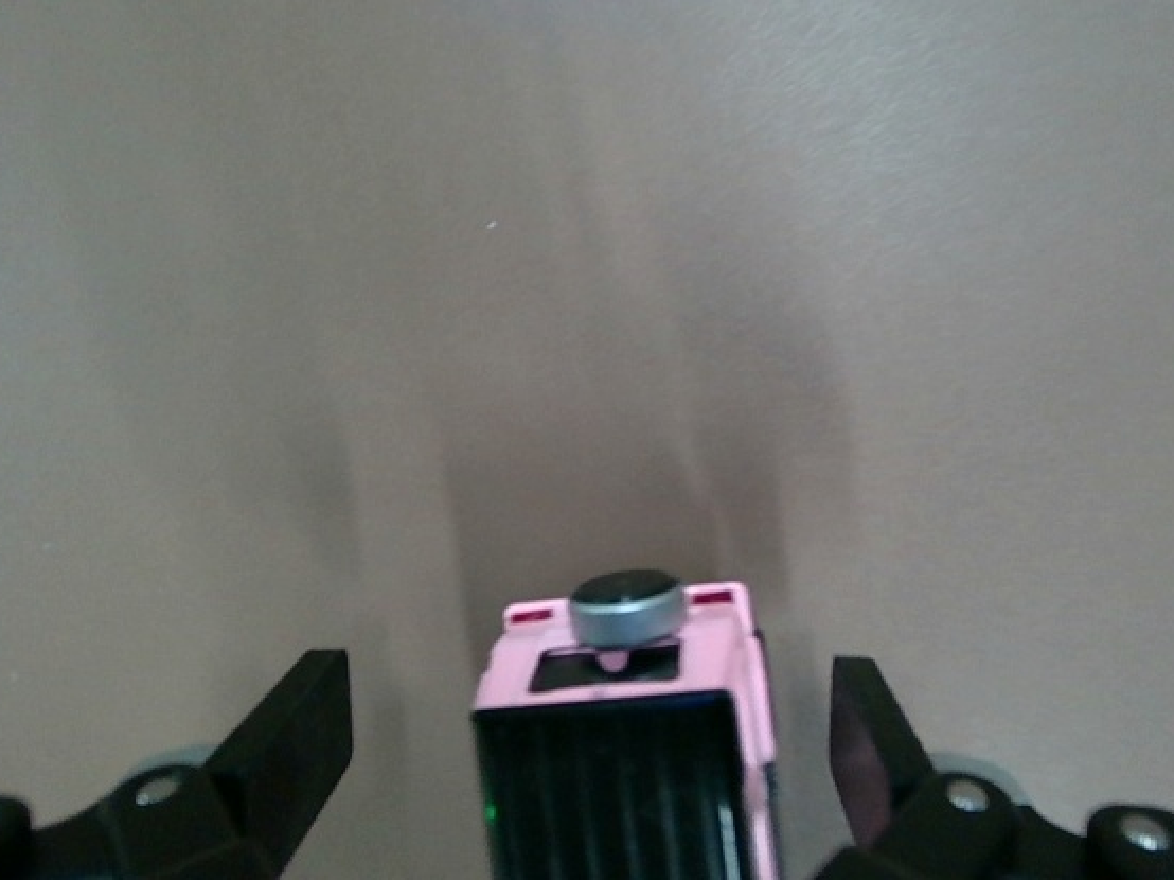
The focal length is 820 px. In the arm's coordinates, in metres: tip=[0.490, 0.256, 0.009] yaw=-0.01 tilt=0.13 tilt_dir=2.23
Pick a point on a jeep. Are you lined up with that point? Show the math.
Jeep: at (628, 755)
Going straight down, the gripper lands at: (597, 673)
Error right in the image ≈ 0.010 m
Error up in the image ≈ 0.002 m
Image right, in the arm's axes = (cos(yaw), sin(yaw)) = (cos(-0.01), sin(-0.01)) = (1.000, -0.010)
Image up, in the arm's axes = (-sin(yaw), cos(yaw)) = (0.010, 1.000)
Move = error right × image right + error up × image up = 0.010 × (1.000, -0.010) + 0.002 × (0.010, 1.000) = (0.010, 0.002) m
Target = tip + move = (0.490, 0.256) + (0.010, 0.002) = (0.500, 0.258) m
Distance to move = √(0.010² + 0.002²) = 0.010 m
Lined up (within 0.02 m)? 0.010 < 0.02, so yes
